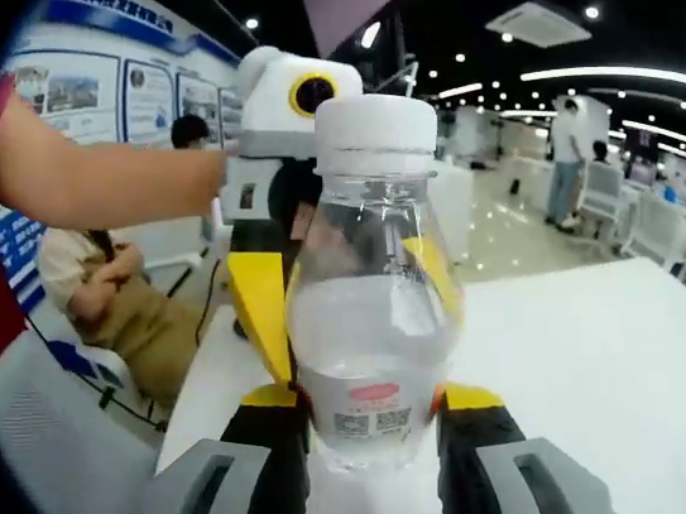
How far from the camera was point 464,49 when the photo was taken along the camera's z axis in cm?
308.1

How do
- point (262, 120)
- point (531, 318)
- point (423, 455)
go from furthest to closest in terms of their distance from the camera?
point (531, 318)
point (423, 455)
point (262, 120)

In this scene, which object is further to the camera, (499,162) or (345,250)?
(499,162)

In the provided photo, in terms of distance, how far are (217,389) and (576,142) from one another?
3.671 metres

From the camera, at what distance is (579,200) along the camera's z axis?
1.849 metres

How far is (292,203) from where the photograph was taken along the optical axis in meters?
0.170

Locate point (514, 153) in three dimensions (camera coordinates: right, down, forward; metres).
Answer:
(3.053, -1.937, 3.880)

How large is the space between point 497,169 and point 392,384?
5.435 metres

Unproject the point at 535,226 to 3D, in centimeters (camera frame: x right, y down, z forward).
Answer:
(245.7, -42.1, 280.7)

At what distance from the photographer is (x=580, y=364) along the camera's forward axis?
22.7 centimetres

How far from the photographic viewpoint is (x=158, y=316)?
0.664m

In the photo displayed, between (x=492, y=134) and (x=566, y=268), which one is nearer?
(x=566, y=268)

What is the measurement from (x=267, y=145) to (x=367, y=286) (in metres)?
0.114

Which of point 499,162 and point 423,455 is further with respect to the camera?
point 499,162

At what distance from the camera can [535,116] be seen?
11.317 feet

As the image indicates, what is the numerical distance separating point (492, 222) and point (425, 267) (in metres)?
3.440

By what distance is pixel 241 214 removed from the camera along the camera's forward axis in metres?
0.149

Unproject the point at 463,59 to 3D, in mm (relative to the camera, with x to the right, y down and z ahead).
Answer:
(1953, -3471, 3374)

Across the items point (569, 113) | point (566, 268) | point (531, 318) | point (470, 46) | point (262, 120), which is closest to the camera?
point (262, 120)

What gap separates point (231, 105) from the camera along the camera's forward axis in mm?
3081

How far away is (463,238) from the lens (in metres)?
1.873

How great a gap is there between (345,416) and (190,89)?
3013mm

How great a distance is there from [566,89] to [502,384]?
213.06 inches
